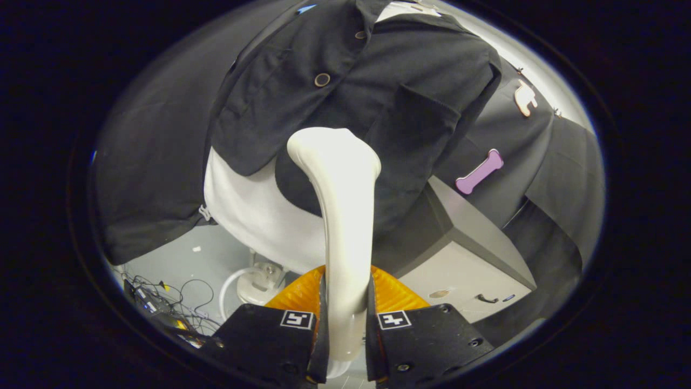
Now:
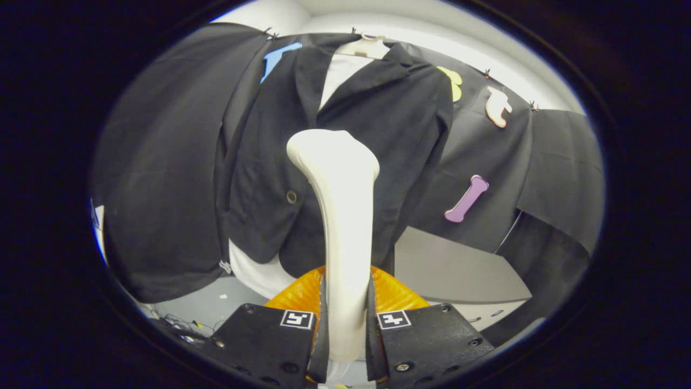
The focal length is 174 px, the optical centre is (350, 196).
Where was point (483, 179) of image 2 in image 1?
[500, 155]
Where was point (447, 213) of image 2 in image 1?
[458, 179]
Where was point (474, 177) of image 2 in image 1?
[492, 150]
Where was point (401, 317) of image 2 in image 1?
on the gripper
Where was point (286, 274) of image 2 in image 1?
[277, 196]
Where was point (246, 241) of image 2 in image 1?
[234, 142]
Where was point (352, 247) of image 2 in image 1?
moved
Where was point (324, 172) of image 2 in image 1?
moved
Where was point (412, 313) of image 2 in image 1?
on the gripper
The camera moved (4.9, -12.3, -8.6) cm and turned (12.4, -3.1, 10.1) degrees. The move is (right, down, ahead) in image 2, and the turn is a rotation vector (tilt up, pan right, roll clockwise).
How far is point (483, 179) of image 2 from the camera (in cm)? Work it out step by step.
Same point in image 1: (500, 155)
Lens distortion: too large to triangulate
Depth ~ 66.7 cm
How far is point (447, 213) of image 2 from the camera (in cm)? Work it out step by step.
Same point in image 1: (458, 179)
Lens distortion: too large to triangulate
Depth ~ 78.2 cm
